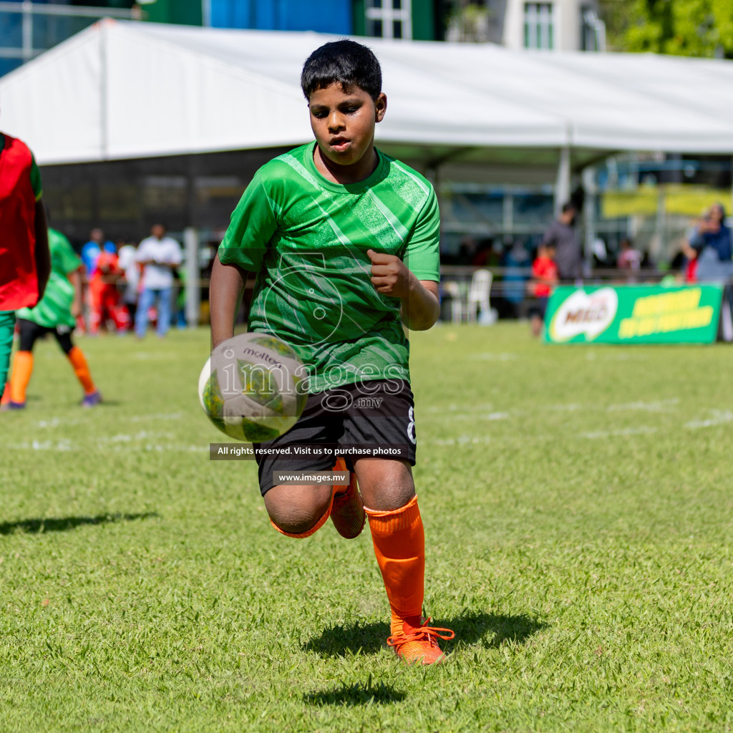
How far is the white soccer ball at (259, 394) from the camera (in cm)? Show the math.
Edges: (253, 332), (253, 442)
Real size ≈ 28.7 cm
Size in the image = 442 - 332 = 110 px
Focal length ≈ 1390 px
Depth = focal length * real size / size in the image = 1390 * 28.7 / 110 = 362.7 cm
